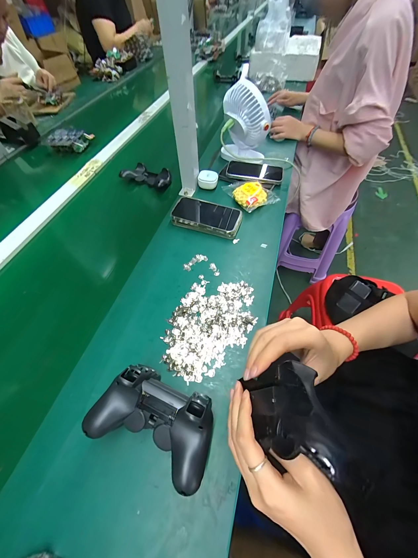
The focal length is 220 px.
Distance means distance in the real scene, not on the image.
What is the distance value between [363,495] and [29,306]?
0.99 m

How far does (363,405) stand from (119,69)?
6.095 ft

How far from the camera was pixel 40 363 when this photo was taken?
0.75 m

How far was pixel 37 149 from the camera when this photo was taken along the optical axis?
34.91 inches

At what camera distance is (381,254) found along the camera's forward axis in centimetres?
146.6

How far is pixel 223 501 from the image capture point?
27.2cm

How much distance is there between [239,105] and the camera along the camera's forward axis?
577 mm

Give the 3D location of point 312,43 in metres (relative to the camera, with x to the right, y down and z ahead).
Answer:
(0.531, -1.204, 1.134)

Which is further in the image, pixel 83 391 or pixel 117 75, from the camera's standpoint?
pixel 117 75

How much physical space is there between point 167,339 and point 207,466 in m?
0.19

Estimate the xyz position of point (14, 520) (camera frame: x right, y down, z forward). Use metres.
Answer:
(-0.233, 0.289, 0.265)

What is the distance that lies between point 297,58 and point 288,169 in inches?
28.79

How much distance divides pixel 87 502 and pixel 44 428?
0.11 metres

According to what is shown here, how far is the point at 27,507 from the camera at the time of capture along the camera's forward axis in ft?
0.89

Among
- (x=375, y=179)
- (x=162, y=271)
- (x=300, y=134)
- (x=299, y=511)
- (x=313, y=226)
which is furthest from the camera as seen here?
(x=375, y=179)

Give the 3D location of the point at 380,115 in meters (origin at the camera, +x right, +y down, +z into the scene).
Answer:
(0.462, -0.439, 0.595)

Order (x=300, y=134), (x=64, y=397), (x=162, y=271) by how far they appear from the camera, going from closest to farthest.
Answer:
1. (x=64, y=397)
2. (x=162, y=271)
3. (x=300, y=134)

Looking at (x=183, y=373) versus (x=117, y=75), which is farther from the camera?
(x=117, y=75)

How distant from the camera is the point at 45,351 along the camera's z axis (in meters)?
0.78

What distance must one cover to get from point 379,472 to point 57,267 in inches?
39.83

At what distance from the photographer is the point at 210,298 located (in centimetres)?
43.1

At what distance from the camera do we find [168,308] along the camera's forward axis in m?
0.43

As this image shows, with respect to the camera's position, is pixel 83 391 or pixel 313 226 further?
pixel 313 226
